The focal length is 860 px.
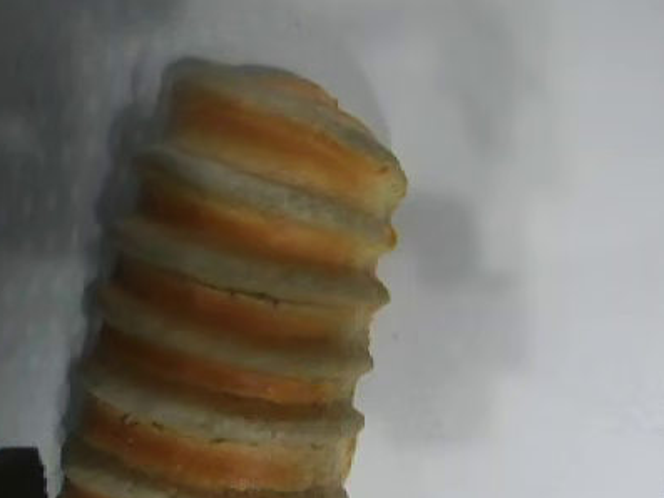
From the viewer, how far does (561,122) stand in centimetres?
22.4

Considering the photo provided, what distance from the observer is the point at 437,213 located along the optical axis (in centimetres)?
22.5

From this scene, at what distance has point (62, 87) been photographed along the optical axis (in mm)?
235

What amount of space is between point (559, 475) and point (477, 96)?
101 mm

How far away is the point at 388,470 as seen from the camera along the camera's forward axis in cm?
22.5

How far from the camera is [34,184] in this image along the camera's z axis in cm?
23.6

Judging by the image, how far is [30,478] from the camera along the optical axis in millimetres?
115

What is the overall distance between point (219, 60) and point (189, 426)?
9.8 cm

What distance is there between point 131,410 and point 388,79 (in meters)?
0.106

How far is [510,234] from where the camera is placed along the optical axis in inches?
8.83

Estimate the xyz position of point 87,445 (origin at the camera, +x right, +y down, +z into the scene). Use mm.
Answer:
(-60, 48, 211)

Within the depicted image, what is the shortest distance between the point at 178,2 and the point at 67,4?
30 mm

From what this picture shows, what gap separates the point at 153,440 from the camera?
19.9 cm

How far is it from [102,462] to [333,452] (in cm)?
5.5

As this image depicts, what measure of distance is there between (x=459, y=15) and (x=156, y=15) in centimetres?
8.0

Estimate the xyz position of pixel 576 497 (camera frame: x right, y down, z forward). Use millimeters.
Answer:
(64, 65, 221)

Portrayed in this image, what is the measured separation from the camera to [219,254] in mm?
194

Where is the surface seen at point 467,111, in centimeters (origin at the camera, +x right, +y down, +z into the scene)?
(3.5, -3.6, 22.5)
